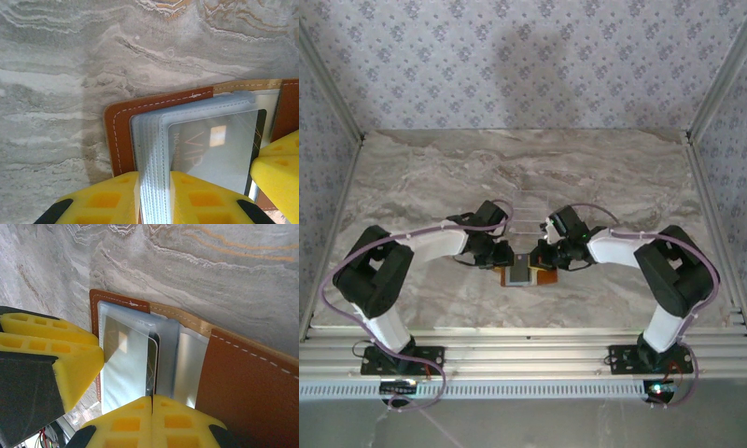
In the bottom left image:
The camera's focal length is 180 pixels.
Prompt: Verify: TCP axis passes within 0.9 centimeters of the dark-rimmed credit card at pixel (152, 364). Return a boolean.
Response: False

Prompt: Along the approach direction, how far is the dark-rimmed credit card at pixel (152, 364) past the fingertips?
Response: 0.2 inches.

